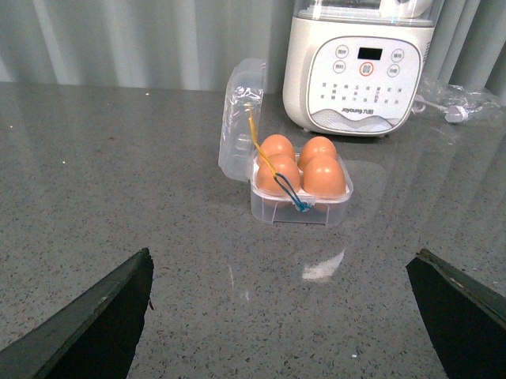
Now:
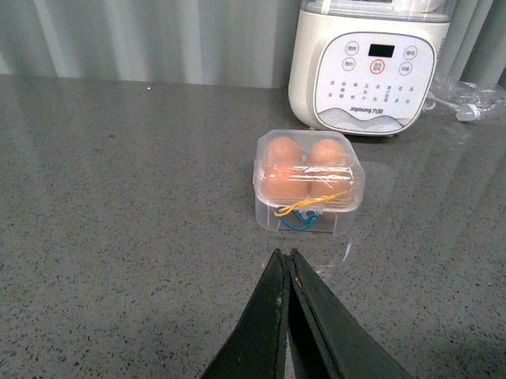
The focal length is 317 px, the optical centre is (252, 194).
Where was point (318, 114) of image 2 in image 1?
[311, 115]
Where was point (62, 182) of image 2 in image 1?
[64, 181]
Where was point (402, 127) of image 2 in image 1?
[392, 127]
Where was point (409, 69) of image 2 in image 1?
[397, 71]
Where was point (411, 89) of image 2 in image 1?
[399, 90]
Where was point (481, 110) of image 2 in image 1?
[469, 112]
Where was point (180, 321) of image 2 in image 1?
[179, 304]
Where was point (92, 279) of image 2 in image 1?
[94, 267]
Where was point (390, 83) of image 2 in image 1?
[380, 84]
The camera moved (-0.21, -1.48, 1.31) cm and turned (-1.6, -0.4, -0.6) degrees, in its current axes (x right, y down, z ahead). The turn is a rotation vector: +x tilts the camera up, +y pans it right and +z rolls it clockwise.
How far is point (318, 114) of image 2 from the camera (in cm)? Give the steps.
In image 1: (311, 115)
Lens distortion: small
Corrected for the turn = (311, 115) rotated by (1.6, 0.4, 0.6) degrees = (315, 106)
Disparity in y = 106 − 114 = -8 px, too small to triangulate
Estimated depth ≈ 44.6 cm
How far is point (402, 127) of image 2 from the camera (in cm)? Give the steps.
In image 1: (392, 127)
Lens distortion: small
Corrected for the turn = (392, 127) rotated by (1.6, 0.4, 0.6) degrees = (396, 119)
Disparity in y = 119 − 127 = -8 px, too small to triangulate
Estimated depth ≈ 44.7 cm
